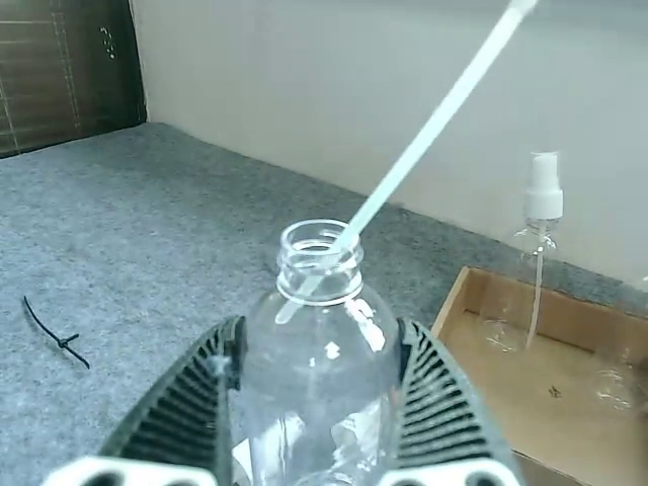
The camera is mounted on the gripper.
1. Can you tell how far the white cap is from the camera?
around 28.3 cm
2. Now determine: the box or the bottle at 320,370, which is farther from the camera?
the box
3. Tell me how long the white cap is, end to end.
around 4.1 cm
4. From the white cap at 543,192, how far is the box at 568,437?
around 15.0 cm
